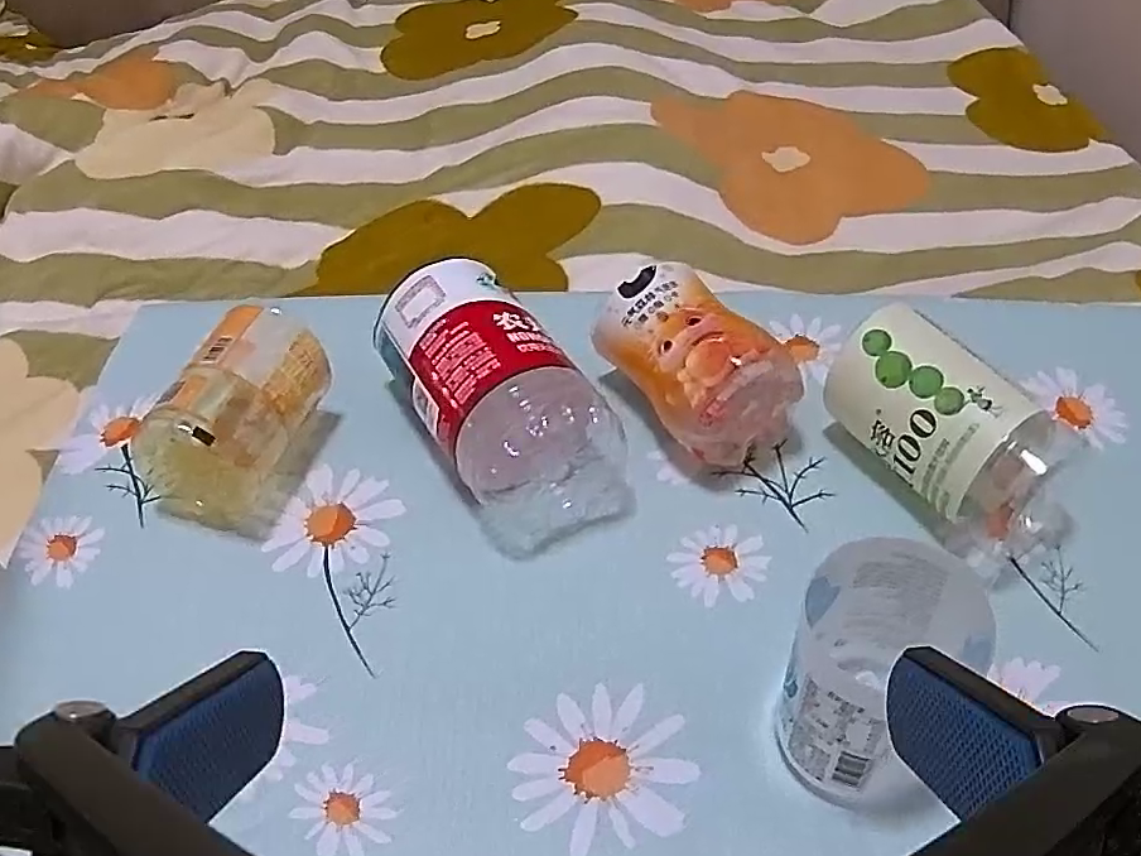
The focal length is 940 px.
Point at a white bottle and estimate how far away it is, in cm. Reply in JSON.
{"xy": [537, 443], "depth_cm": 36.2}
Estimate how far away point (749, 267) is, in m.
0.788
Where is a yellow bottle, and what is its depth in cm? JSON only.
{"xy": [221, 427], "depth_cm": 34.9}
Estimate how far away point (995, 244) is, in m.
0.807
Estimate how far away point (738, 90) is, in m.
1.011
